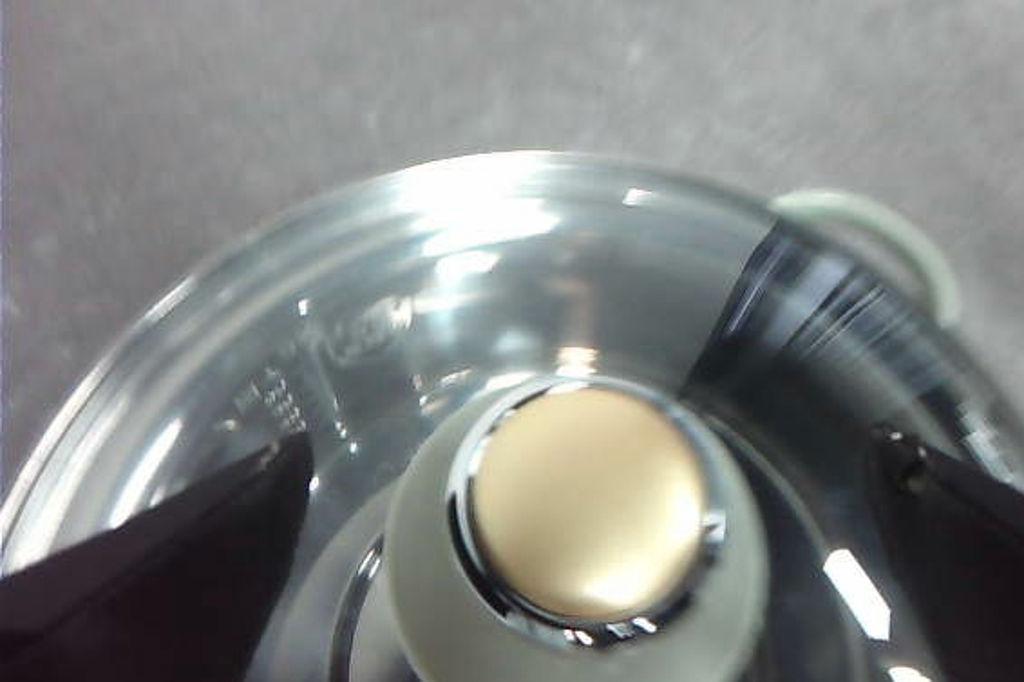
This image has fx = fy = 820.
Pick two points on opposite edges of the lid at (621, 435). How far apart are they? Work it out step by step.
Actual size ≈ 24.6 cm
Edge pixels: (44, 435), (1019, 435)
Size in the image = 1019 − 44 = 975 px
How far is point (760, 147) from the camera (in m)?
0.450
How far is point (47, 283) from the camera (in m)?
0.375
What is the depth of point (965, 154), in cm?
45.8
